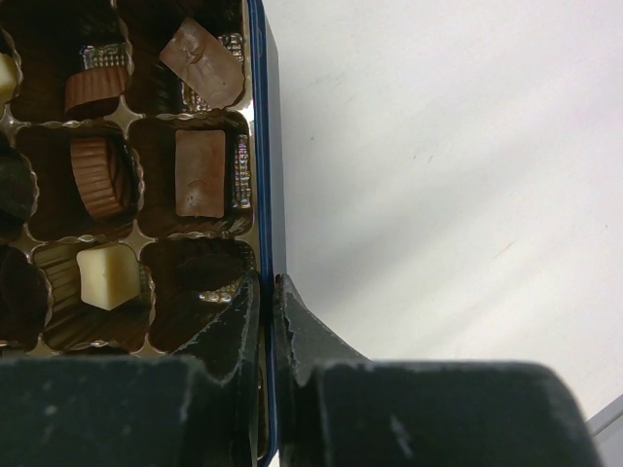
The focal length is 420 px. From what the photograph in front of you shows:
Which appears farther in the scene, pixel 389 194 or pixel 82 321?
pixel 389 194

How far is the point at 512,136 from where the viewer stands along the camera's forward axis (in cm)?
29.4

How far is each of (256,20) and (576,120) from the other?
0.27 m

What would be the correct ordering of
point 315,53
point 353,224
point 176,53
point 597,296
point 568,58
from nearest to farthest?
point 176,53 < point 315,53 < point 353,224 < point 568,58 < point 597,296

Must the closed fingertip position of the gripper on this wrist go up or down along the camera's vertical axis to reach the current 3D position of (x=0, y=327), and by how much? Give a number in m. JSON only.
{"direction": "down", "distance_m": 0.024}

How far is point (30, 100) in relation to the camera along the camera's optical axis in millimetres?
154

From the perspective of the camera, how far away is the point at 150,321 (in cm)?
16.0

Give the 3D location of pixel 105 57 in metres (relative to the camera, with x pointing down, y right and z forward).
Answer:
(-0.075, -0.088, 0.171)

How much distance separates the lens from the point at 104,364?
0.107 ft

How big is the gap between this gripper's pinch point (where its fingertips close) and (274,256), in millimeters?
15

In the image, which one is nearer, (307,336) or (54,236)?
(307,336)

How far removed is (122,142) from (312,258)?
0.13 metres

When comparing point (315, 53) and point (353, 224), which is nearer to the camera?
point (315, 53)

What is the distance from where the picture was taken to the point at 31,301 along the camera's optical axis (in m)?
0.18

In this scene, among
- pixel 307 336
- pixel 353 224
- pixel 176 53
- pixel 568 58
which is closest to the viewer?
pixel 307 336

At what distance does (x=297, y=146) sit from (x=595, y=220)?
233 mm

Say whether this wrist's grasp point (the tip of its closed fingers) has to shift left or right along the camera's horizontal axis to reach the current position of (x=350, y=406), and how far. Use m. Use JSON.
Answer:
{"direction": "right", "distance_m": 0.019}

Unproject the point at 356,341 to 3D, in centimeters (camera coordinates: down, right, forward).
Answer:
(7.1, 2.9, 28.0)

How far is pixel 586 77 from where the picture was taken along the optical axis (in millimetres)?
306

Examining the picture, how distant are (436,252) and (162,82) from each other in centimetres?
20.3

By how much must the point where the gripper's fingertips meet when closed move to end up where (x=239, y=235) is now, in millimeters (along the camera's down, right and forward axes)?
(-16, -11, 8)

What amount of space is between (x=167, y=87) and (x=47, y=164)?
0.06 metres

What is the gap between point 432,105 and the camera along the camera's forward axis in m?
0.27

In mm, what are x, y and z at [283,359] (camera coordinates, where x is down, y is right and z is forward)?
(23, -5, 78)

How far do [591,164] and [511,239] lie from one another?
0.08 m

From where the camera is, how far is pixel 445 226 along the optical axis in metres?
0.29

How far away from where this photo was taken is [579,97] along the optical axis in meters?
0.31
